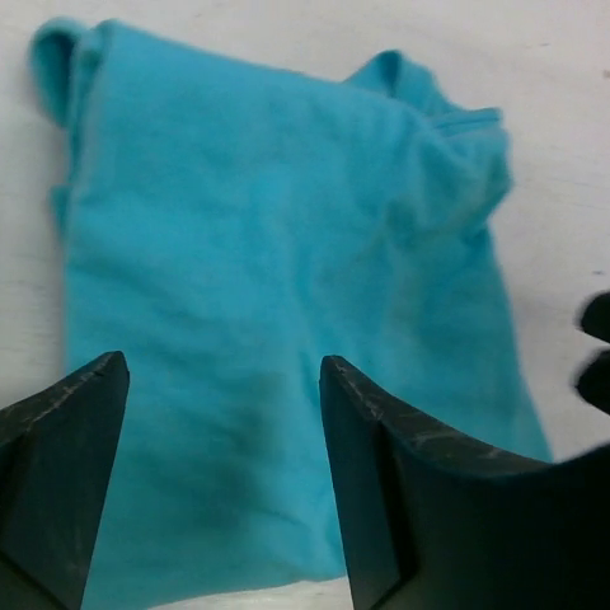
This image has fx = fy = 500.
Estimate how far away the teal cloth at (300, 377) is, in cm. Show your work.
True span ≈ 18.7 cm
Edge pixels: (271, 68), (320, 578)
Apparent span = √((320 - 271)² + (578 - 68)²) = 512 px
Distance = focal length × true span / apparent span = 500 × 18.7 / 512 = 18.3 cm
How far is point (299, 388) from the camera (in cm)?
18.6
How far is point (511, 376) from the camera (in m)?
0.214
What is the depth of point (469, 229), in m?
0.216
